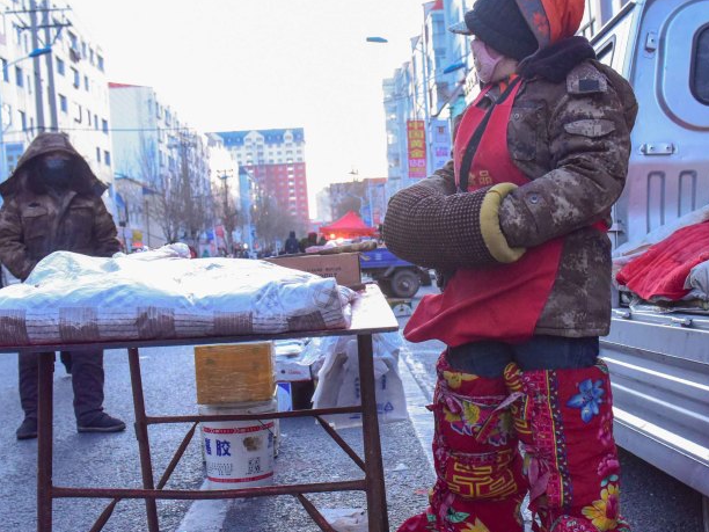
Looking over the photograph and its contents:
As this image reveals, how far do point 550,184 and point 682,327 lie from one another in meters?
0.71

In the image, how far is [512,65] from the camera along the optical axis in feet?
7.81

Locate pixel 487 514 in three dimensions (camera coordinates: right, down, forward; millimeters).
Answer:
(378, 706, 2431)

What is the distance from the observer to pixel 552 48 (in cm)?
225

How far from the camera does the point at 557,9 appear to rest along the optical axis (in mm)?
2233

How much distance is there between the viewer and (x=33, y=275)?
2.45m

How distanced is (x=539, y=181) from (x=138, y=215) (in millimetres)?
80097

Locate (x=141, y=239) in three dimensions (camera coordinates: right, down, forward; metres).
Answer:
(-17.72, -2.21, 73.97)

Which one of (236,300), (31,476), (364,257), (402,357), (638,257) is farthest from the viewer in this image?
(364,257)

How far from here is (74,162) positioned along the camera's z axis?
16.6 feet

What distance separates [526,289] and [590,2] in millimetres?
23157

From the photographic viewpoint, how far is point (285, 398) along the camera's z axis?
17.6 feet

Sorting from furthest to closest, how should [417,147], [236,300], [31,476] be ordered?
[417,147] > [31,476] > [236,300]

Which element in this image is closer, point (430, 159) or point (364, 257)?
point (364, 257)

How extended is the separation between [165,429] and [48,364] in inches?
134

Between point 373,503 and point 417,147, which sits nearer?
point 373,503

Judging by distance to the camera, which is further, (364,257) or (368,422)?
(364,257)

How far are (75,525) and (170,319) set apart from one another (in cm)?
188

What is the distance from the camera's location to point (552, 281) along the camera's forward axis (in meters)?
2.23

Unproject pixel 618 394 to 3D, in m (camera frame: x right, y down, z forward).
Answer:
(0.98, 0.48, 3.16)

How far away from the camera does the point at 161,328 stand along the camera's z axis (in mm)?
2130

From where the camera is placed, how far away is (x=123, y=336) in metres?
2.14

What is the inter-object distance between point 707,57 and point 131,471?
3.38m
